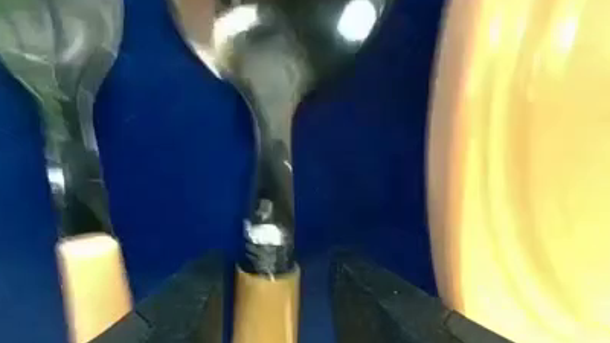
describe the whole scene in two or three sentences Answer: Two shiny metal utensils with pale tan handles lie on a blue surface, and the middle one looks like a spoon. A large yellow-orange object with a curved edge fills the right side. Dark gripper fingers show at the bottom, and the image is blurry.
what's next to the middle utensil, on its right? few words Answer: A yellow-orange object with a curved edge
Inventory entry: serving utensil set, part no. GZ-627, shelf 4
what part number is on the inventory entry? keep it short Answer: GZ-627
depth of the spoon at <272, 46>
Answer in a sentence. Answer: The camera sees the spoon at <272, 46> at a depth of 3.7 inches.
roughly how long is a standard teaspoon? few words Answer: About 14 cm
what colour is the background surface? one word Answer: Blue
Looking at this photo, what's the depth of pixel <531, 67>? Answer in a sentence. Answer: Seen from the camera, pixel <531, 67> lies at a depth of 4.2 inches.
